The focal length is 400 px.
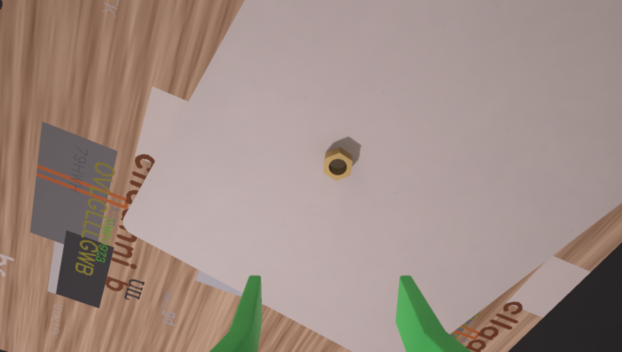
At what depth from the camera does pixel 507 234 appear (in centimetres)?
25.5

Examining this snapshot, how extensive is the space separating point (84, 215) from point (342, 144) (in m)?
0.18

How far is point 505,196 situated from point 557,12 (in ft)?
0.34

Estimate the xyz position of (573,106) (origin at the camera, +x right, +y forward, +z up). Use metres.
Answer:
(0.142, 0.214, 0.038)

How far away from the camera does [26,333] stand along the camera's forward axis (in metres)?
0.33

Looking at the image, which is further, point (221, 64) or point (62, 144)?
point (62, 144)

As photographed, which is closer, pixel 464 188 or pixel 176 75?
pixel 176 75

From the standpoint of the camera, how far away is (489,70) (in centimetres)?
20.8

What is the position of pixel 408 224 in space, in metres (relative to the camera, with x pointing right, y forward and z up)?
(0.063, 0.256, -0.032)

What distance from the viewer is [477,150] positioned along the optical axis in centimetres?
23.0

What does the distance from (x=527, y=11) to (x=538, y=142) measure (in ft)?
0.24

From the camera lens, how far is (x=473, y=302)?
11.19 inches

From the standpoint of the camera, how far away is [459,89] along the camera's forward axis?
0.21 m

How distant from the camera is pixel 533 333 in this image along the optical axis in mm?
1130

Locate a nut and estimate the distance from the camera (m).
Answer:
[337, 171], 0.236 m

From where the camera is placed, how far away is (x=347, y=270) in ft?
0.91

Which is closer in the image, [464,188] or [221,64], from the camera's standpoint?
[221,64]

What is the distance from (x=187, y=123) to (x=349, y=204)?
11.0 centimetres
